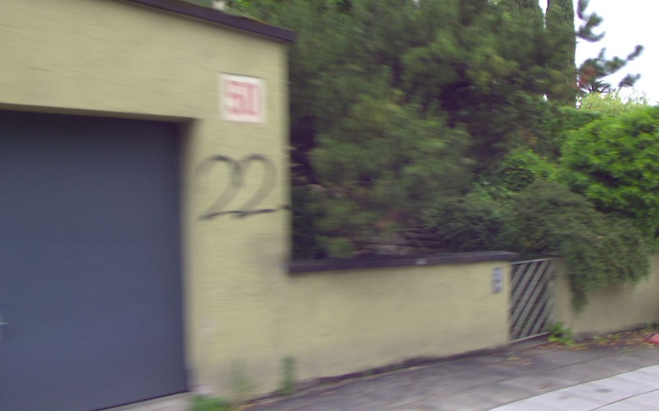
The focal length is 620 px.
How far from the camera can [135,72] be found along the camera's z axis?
4481mm

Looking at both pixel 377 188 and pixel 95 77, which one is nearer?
pixel 95 77

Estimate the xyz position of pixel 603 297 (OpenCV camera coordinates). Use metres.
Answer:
(3.72, 1.20, 8.21)

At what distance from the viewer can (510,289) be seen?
7.20 meters

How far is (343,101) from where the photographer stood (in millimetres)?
5647

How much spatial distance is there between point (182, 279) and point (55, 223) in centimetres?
103

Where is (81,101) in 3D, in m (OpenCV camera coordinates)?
(-1.65, -0.66, 4.27)

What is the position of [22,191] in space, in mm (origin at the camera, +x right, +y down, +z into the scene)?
(-2069, -87, 4320)

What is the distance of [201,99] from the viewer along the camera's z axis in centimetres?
478

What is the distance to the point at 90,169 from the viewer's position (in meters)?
4.59

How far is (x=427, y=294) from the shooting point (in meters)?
6.19

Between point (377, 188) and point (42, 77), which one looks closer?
point (42, 77)

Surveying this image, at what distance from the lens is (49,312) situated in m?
4.40

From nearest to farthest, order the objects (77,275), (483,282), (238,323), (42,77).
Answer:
(42,77) → (77,275) → (238,323) → (483,282)

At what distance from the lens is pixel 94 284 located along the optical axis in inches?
180

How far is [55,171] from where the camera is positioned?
14.6ft

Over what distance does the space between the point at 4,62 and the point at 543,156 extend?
28.4 feet

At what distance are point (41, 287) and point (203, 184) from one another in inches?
51.8

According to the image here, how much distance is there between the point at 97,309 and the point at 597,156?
6520 millimetres

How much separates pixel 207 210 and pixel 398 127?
1578 mm

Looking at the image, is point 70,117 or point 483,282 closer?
point 70,117

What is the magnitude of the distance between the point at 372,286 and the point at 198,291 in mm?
1683

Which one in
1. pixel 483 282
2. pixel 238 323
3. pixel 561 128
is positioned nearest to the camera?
pixel 238 323
